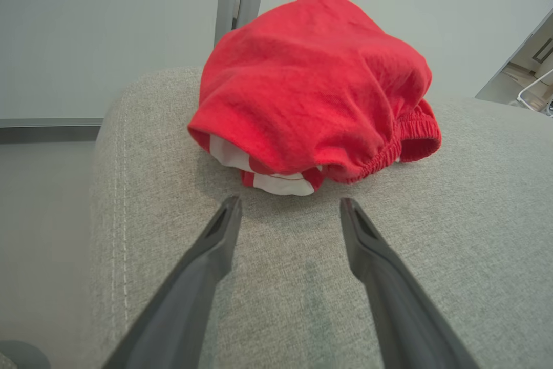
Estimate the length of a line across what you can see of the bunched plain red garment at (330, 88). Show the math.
Physical size ≈ 13.8 cm
Opposite edges: (192, 138), (423, 56)
Size in the image = √((423 − 192)² + (138 − 56)²) = 245 px
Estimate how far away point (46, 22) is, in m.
0.38
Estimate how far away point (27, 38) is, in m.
0.39
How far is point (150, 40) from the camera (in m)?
0.46
